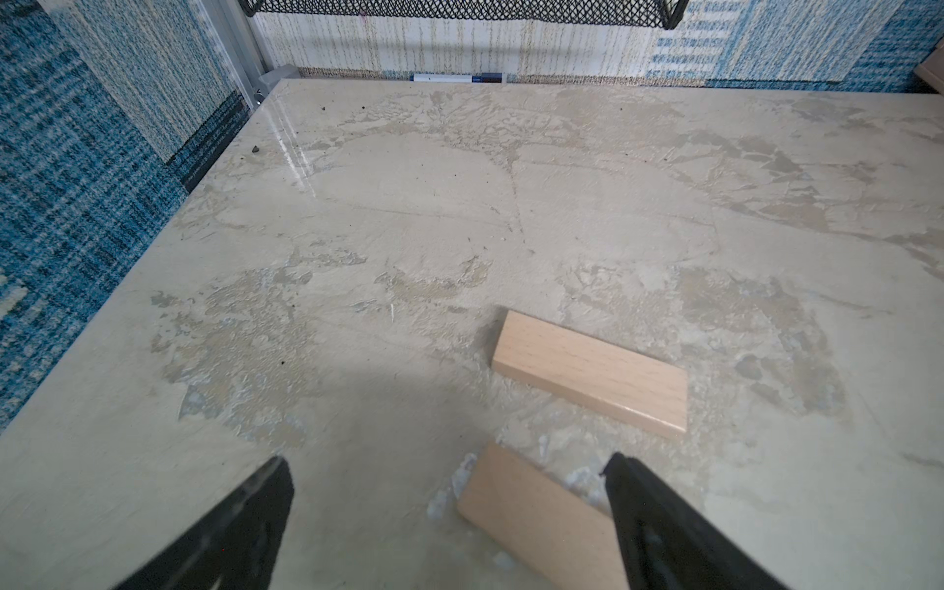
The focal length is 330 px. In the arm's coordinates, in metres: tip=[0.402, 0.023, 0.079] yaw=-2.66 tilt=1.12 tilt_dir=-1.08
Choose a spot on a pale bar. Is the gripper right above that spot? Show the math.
Pale bar: at (536, 515)
Where the gripper would land: (463, 500)
Offset right in the picture ≈ 0.029 m
Offset up in the picture ≈ -0.005 m
Picture right, in the arm's axes = (cos(yaw), sin(yaw)) = (cos(-2.66), sin(-2.66)) = (-0.886, -0.463)
Picture up, in the arm's axes = (-sin(yaw), cos(yaw)) = (0.463, -0.886)
Move = offset right × picture right + offset up × picture up = 0.029 × (-0.886, -0.463) + (-0.005) × (0.463, -0.886) = (-0.028, -0.009) m
New position = tip + move = (0.402, 0.023) + (-0.028, -0.009) = (0.374, 0.014) m
Length of the move = √((-0.028)² + (-0.009)²) = 0.029 m
Lined up (within 0.02 m)? 0.029 ≥ 0.02, so no
